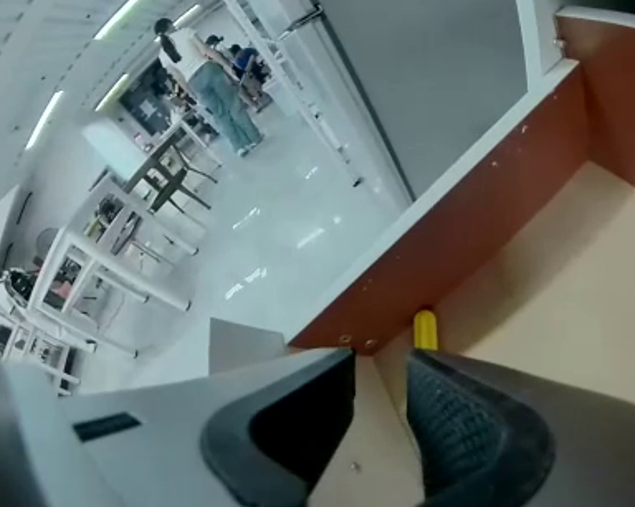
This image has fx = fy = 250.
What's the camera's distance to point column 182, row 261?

Estimated at 196.7 cm.

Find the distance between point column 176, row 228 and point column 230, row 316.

It comes to 166.5 cm.

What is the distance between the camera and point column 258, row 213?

Approximately 163.4 cm.

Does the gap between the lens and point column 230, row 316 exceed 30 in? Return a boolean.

True

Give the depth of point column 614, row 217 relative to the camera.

9.9 cm from the camera.

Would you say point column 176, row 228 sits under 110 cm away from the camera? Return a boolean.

False

